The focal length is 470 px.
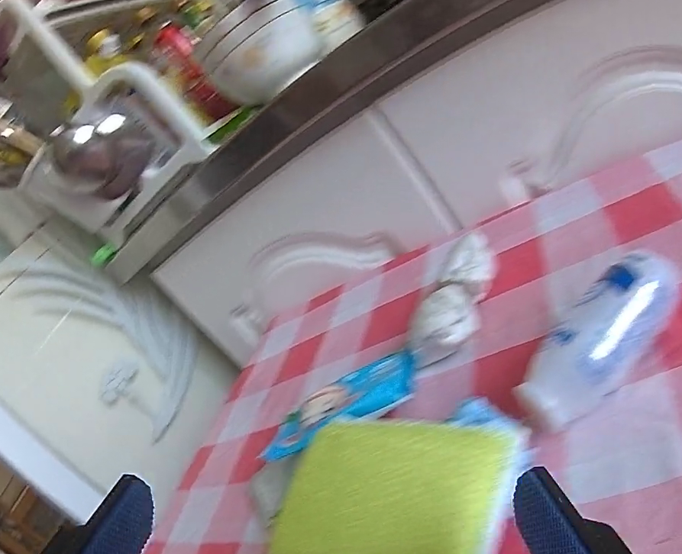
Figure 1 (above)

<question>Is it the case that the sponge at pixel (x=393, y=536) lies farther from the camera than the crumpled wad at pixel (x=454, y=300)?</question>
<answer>nope</answer>
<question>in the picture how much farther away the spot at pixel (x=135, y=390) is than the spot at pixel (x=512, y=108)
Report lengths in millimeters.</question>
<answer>276 mm more distance.</answer>
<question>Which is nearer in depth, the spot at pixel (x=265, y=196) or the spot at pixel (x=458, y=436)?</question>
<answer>Closer: the spot at pixel (x=458, y=436)</answer>
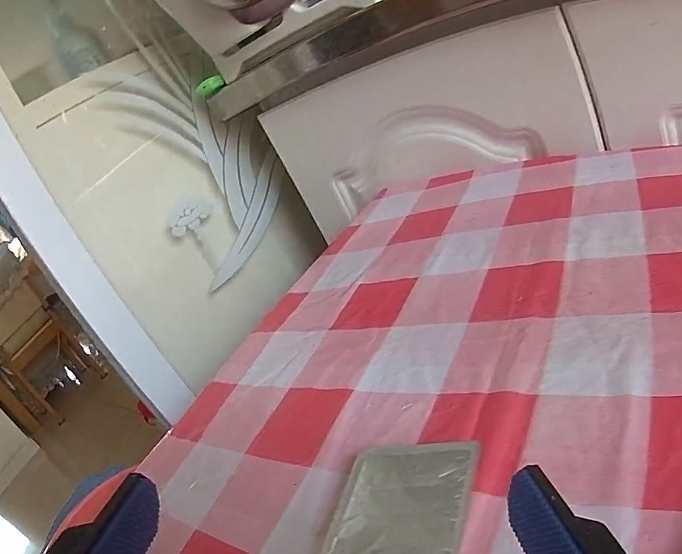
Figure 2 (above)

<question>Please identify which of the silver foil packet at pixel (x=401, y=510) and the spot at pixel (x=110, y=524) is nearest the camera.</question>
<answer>The spot at pixel (x=110, y=524) sits closer.</answer>
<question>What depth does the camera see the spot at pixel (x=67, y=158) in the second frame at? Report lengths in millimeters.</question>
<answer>The camera is 488 mm from the spot at pixel (x=67, y=158) in the second frame.</answer>
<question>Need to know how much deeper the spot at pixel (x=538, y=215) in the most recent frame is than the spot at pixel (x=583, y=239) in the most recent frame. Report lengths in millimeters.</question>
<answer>The spot at pixel (x=538, y=215) in the most recent frame is 51 mm farther back.</answer>
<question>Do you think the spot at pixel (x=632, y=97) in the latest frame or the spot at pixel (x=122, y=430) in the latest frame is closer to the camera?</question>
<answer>The spot at pixel (x=632, y=97) in the latest frame is closer to the camera.</answer>
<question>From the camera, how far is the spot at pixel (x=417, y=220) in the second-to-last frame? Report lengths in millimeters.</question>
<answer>About 456 mm from the camera.</answer>
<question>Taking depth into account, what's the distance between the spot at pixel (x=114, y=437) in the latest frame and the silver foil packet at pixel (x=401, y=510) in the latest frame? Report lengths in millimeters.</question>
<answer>Looks like 1807 mm.</answer>
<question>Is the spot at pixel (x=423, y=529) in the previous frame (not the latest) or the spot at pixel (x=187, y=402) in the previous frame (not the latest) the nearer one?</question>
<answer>The spot at pixel (x=423, y=529) in the previous frame (not the latest) is nearer the lens.</answer>
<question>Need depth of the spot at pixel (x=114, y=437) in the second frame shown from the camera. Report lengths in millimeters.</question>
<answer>I'd estimate 1630 mm.</answer>
